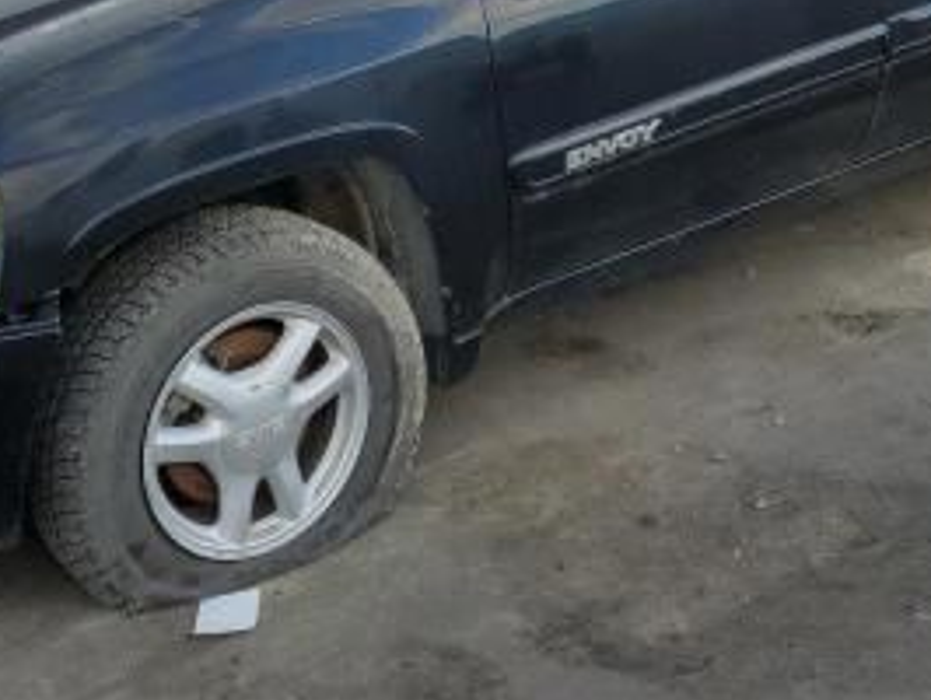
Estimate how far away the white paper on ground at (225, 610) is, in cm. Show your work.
Edges: (192, 621), (260, 608)
Actual size ≈ 12.9 cm
Size in the image = sqrt((260 - 192)^2 + (621 - 608)^2) = 69 px
Focal length ≈ 1770 px
Depth = focal length * actual size / size in the image = 1770 * 12.9 / 69 = 330.9 cm
